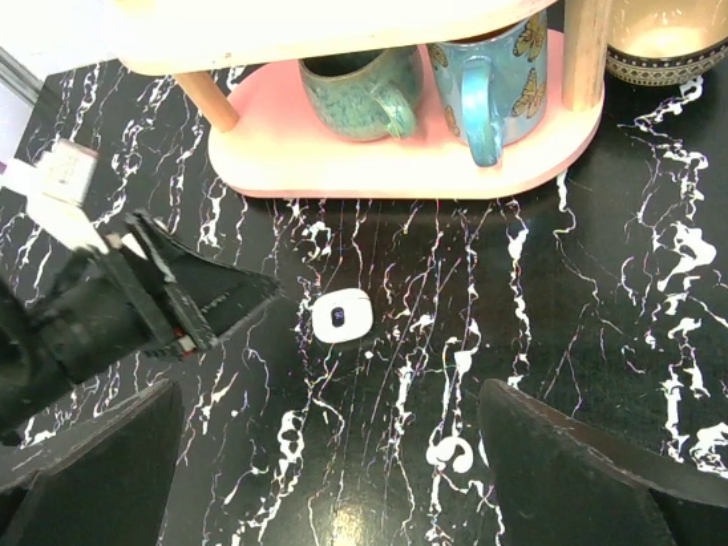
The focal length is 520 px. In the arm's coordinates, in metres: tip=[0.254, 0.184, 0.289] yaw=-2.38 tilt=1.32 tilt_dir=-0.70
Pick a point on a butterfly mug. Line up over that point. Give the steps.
Butterfly mug: pixel (493, 73)
Where the gripper would land: (478, 492)
Offset right in the image ~ 0.062 m
Offset up in the image ~ 0.260 m
Image right, in the arm's axes = (cos(yaw), sin(yaw)) = (cos(-2.38), sin(-2.38)) = (-0.724, -0.690)
Image up, in the arm's axes = (-sin(yaw), cos(yaw)) = (0.690, -0.724)
Move = offset right * image right + offset up * image up = 0.062 * (-0.724, -0.690) + 0.260 * (0.690, -0.724) = (0.135, -0.231) m
Goal = tip + move = (0.254, 0.184) + (0.135, -0.231) = (0.389, -0.047) m
Length of the move = sqrt(0.135**2 + (-0.231)**2) = 0.268 m
Lined up already (within 0.02 m)? 0.268 >= 0.02, so no
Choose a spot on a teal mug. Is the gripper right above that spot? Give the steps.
Teal mug: pixel (363, 93)
Where the gripper would land: (478, 492)
Offset right in the image ~ -0.038 m
Offset up in the image ~ 0.305 m
Image right, in the arm's axes = (cos(yaw), sin(yaw)) = (cos(-2.38), sin(-2.38)) = (-0.724, -0.690)
Image up, in the arm's axes = (-sin(yaw), cos(yaw)) = (0.690, -0.724)
Move = offset right * image right + offset up * image up = -0.038 * (-0.724, -0.690) + 0.305 * (0.690, -0.724) = (0.238, -0.195) m
Goal = tip + move = (0.254, 0.184) + (0.238, -0.195) = (0.492, -0.011) m
Length of the move = sqrt(0.238**2 + (-0.195)**2) = 0.308 m
Lined up (within 0.02 m)? 0.308 >= 0.02, so no
